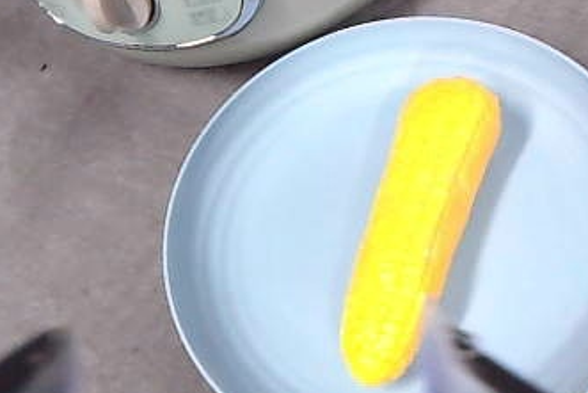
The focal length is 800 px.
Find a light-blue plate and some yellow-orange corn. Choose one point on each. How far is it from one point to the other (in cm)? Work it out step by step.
Light-blue plate: at (555, 271), depth ≈ 31.7 cm
Yellow-orange corn: at (444, 139), depth ≈ 31.9 cm
Gap in the image plane ≈ 6.7 cm
Depth gap = 31.9 - 31.7 = 0.2 cm
Straight-line distance = √(gap in the image plane² + depth gap²) = √(6.7² + 0.2²) = 6.7 cm
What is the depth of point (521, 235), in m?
0.33
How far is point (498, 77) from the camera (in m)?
0.36
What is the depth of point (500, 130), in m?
0.35
